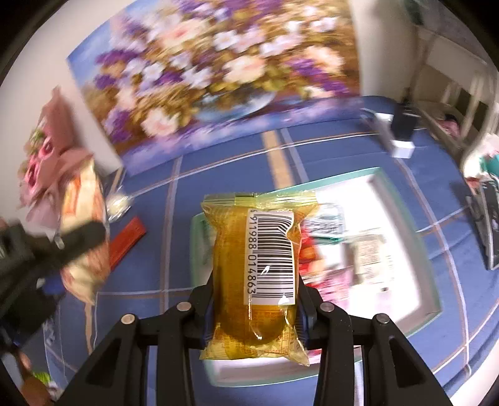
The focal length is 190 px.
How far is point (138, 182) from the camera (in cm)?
40.5
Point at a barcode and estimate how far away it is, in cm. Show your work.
Pixel: (269, 267)
Edge pixels: (245, 257), (293, 257)
Apparent size = 293 - 245 = 48 px
Real size ≈ 2.2 cm
Depth = focal length × real size / apparent size = 190 × 2.2 / 48 = 8.7 cm
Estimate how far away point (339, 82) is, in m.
0.29
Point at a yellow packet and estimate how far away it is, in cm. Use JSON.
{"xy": [259, 234], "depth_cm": 9.0}
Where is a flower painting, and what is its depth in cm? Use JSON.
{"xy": [174, 78], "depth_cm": 26.8}
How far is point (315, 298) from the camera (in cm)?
8.2
